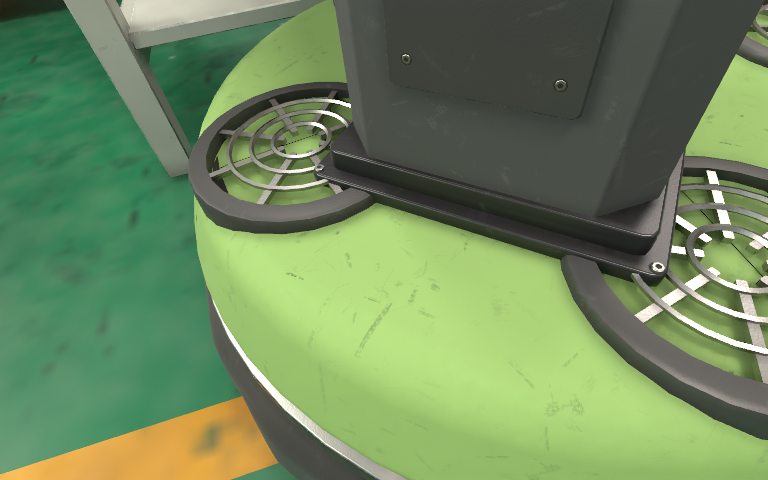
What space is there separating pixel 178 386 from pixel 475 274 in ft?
1.180

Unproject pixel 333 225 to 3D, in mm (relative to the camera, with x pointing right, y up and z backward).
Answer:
(-26, 7, -223)

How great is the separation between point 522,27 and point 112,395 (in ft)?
1.566

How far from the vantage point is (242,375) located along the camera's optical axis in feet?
0.934

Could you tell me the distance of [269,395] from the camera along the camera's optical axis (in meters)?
0.255

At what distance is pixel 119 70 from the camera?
1.710 feet

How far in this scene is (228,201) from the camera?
0.229 meters

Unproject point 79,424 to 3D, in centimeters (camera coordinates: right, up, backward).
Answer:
(-28.7, -17.4, -41.1)

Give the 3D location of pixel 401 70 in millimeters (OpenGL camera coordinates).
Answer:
(7, 68, -174)

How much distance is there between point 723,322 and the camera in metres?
0.171

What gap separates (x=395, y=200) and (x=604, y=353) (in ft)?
0.373

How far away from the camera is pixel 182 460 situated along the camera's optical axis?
0.381 metres

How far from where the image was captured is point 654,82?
0.137 meters

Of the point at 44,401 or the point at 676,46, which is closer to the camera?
the point at 676,46

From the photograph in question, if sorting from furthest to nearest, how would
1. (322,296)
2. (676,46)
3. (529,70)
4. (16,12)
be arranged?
(16,12) → (322,296) → (529,70) → (676,46)

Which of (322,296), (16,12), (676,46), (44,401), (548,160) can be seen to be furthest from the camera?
(16,12)

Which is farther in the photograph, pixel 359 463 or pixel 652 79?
pixel 359 463

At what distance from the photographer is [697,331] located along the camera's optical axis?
0.529ft

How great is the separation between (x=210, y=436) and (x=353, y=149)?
0.312 meters

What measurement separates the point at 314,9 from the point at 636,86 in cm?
35.4

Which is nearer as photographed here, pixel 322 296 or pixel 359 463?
pixel 322 296

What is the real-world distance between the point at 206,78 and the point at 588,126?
0.846 meters

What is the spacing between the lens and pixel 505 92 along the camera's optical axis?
0.159 metres
